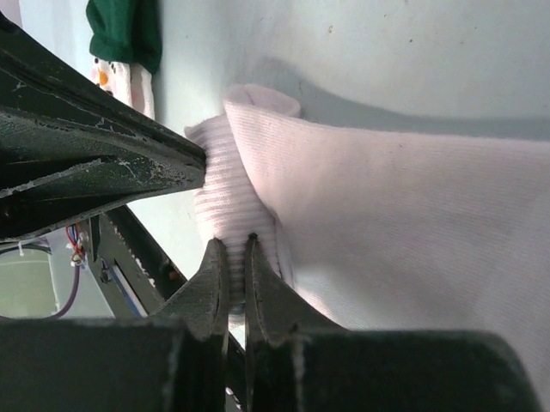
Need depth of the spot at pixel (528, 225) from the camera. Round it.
Maybe 4 in.

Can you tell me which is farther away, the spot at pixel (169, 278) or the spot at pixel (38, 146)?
the spot at pixel (169, 278)

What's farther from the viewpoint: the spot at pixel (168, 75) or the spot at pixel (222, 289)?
The spot at pixel (168, 75), it's more distant.

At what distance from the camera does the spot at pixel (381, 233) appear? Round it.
Around 5 in.

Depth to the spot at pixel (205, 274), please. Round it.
4 in, roughly.

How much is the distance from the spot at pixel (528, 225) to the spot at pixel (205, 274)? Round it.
Looks like 3 in.

